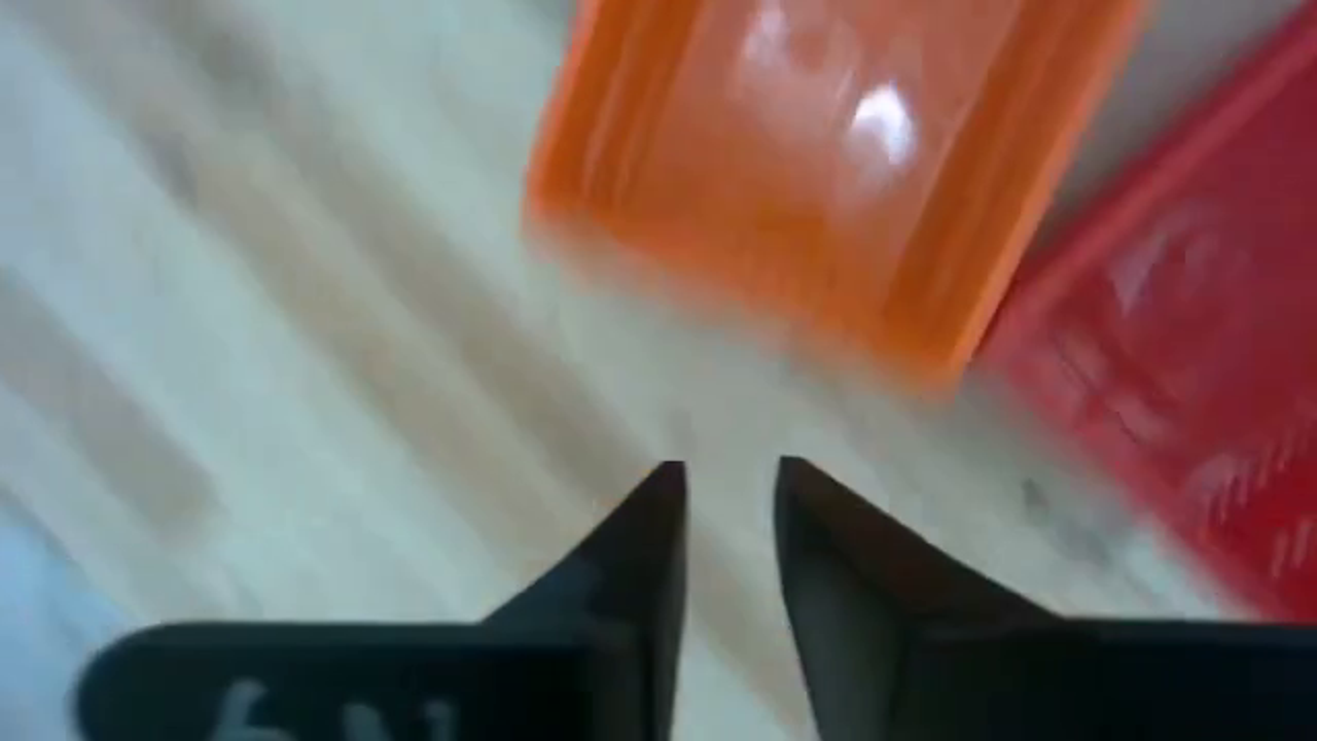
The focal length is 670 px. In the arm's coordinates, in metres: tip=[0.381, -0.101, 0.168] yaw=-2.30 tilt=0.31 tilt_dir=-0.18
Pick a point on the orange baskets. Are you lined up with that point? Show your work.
Orange baskets: at (826, 153)
Where the gripper would land: (767, 378)
Gap right in the image ≈ 0.022 m
Gap up in the image ≈ 0.087 m
Image right, in the arm's axes = (cos(yaw), sin(yaw)) = (cos(-2.30), sin(-2.30)) = (-0.666, -0.746)
Image up, in the arm's axes = (-sin(yaw), cos(yaw)) = (0.746, -0.666)
Move = gap right * image right + gap up * image up = 0.022 * (-0.666, -0.746) + 0.087 * (0.746, -0.666) = (0.050, -0.074) m
Goal = tip + move = (0.381, -0.101) + (0.050, -0.074) = (0.431, -0.175) m
Length of the move = sqrt(0.050^2 + (-0.074)^2) = 0.089 m
Lined up (within 0.02 m)? 0.089 >= 0.02, so no
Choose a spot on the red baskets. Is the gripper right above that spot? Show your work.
Red baskets: at (1192, 353)
Where the gripper would land: (767, 378)
Gap right in the image ≈ 0.158 m
Gap up in the image ≈ 0.012 m
Image right, in the arm's axes = (cos(yaw), sin(yaw)) = (cos(-2.30), sin(-2.30)) = (-0.666, -0.746)
Image up, in the arm's axes = (-sin(yaw), cos(yaw)) = (0.746, -0.666)
Move = gap right * image right + gap up * image up = 0.158 * (-0.666, -0.746) + 0.012 * (0.746, -0.666) = (-0.096, -0.126) m
Goal = tip + move = (0.381, -0.101) + (-0.096, -0.126) = (0.285, -0.227) m
Length of the move = sqrt((-0.096)^2 + (-0.126)^2) = 0.158 m
Lined up (within 0.02 m)? 0.158 >= 0.02, so no
